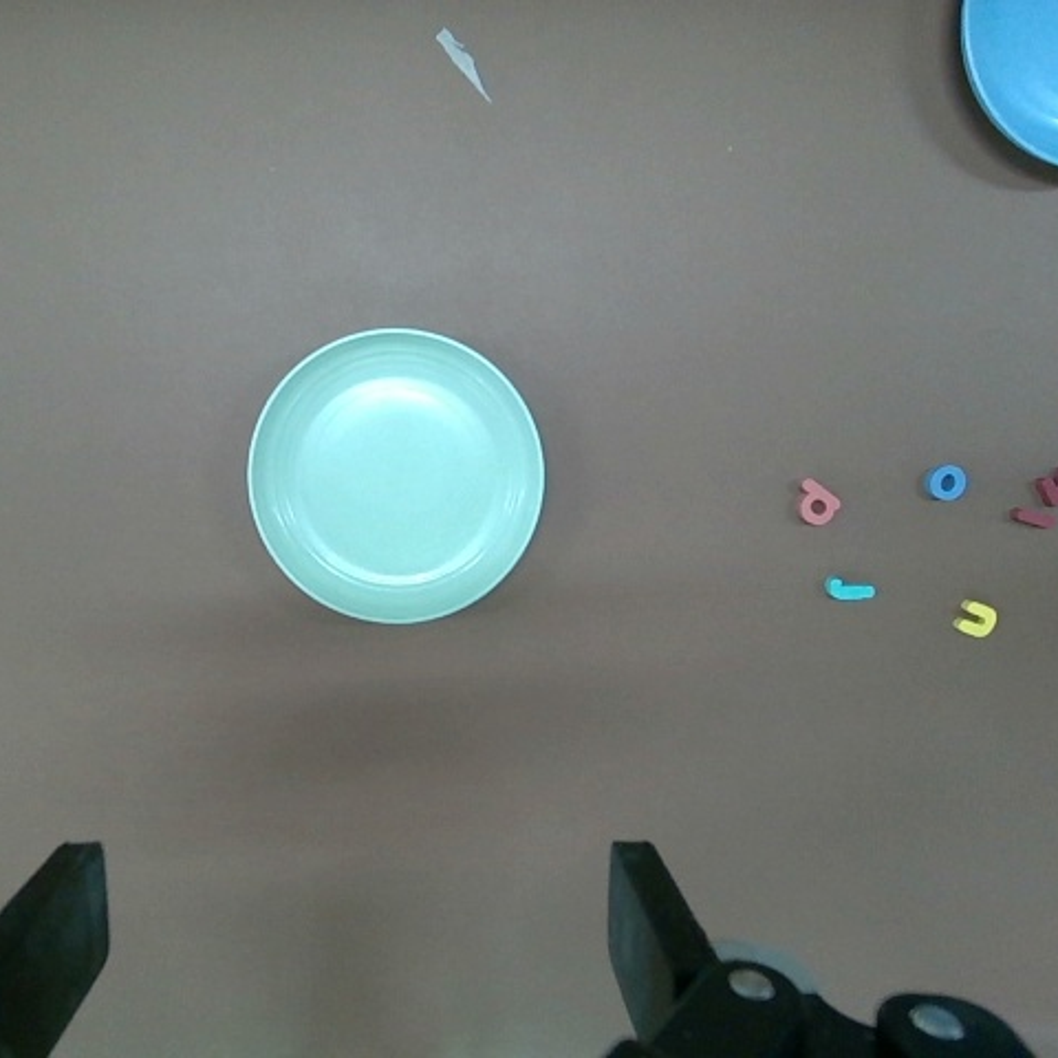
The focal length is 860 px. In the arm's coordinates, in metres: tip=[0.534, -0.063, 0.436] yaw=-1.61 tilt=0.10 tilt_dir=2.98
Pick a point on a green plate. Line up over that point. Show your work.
Green plate: at (400, 474)
Where the gripper would land: (407, 511)
Offset right in the picture: about -0.004 m
Offset up in the picture: about 0.026 m
Picture right, in the arm's axes = (cos(yaw), sin(yaw)) = (cos(-1.61), sin(-1.61)) = (-0.039, -0.999)
Picture up, in the arm's axes = (-sin(yaw), cos(yaw)) = (0.999, -0.039)
Move = offset right * picture right + offset up * picture up = -0.004 * (-0.039, -0.999) + 0.026 * (0.999, -0.039) = (0.026, 0.003) m
Goal = tip + move = (0.534, -0.063) + (0.026, 0.003) = (0.560, -0.060) m
Length of the move = sqrt(0.026^2 + 0.003^2) = 0.026 m
Lined up to begin with (within 0.02 m)? 0.026 >= 0.02, so no
